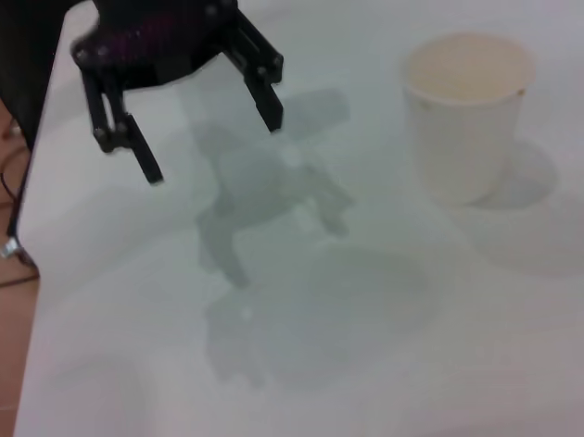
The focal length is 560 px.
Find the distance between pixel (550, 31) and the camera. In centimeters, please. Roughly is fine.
50 cm.
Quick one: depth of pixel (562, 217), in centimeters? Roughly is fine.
35 cm.
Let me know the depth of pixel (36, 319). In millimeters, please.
353 mm.
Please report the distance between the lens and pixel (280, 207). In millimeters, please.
392 mm.
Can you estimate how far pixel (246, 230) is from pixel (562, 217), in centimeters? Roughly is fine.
20 cm.
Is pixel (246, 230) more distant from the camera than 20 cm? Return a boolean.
True
